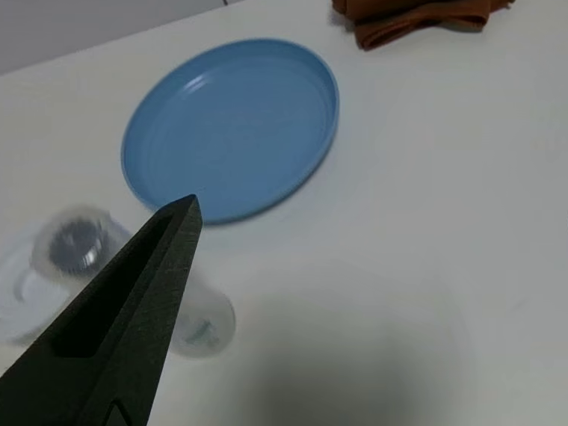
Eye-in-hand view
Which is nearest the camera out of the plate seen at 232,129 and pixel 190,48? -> plate seen at 232,129
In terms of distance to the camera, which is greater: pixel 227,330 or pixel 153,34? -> pixel 153,34
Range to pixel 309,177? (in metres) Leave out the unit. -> 0.407
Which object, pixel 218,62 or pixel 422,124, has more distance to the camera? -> pixel 218,62
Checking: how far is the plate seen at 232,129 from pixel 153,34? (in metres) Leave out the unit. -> 0.210
